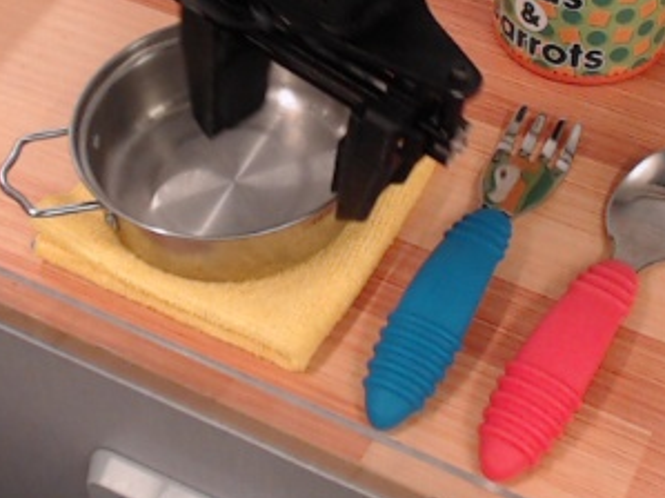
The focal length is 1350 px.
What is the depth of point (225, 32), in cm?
38.5
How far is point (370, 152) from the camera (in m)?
0.367
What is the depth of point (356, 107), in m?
0.369
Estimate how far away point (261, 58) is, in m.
0.416
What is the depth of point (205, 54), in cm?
39.0
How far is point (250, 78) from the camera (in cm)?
41.7
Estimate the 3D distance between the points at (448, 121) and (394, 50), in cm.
2.4
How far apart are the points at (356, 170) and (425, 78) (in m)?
0.040
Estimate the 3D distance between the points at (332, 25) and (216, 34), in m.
0.045
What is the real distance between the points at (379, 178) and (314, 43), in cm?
4.2
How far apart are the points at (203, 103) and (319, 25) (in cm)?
6.4
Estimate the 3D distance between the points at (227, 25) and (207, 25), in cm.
0.7
